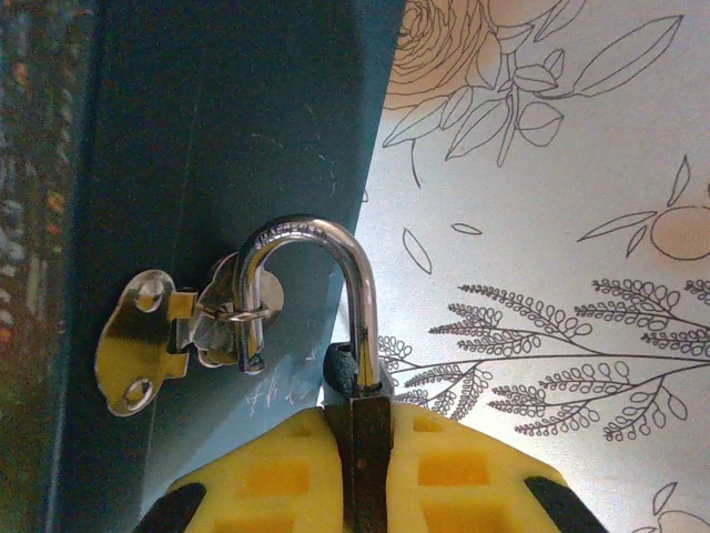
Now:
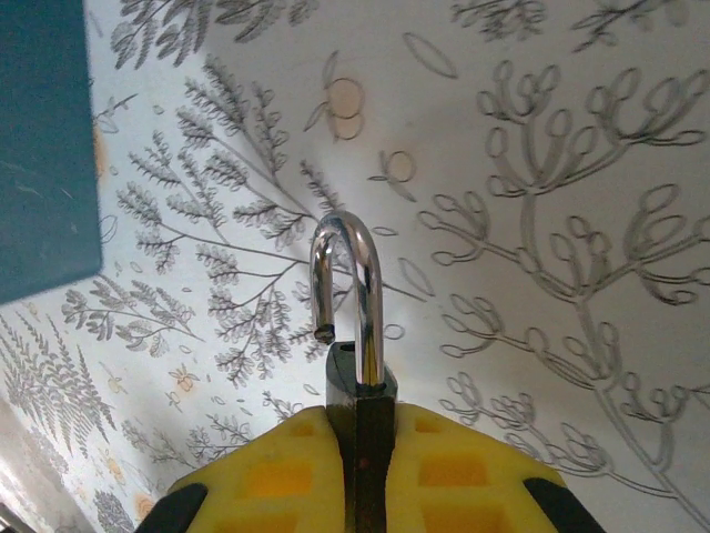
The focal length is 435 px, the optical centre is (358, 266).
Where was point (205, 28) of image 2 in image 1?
[471, 405]
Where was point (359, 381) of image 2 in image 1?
moved
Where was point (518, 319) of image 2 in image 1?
out of view
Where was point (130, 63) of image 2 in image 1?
hidden
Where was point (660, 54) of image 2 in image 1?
out of view
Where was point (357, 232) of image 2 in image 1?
moved
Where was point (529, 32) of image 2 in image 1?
out of view
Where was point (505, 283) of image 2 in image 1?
out of view
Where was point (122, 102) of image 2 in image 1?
hidden
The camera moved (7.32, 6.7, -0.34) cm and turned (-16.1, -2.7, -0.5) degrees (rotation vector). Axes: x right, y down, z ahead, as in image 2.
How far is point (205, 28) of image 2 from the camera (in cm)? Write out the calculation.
Match in image 1: (471, 405)
Lens distortion: small
Without the rotation = (471, 405) rotated by (16.1, 2.7, 0.5) degrees = (487, 280)
Shift in x = 487 - 205 = 282 px
Pixels from centre = 487 - 358 = 129 px
Depth = (focal length * move right - pixels from centre * move ahead) / shift = (435 * 7.32 - 129 * (-0.34)) / 282 = (3184.2 - (-43.86)) / 282 = 3228.06 / 282 = 11.4 cm
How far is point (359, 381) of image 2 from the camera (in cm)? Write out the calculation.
Match in image 1: it moved, so can't triangulate
Depth by eye: about 8.0 cm
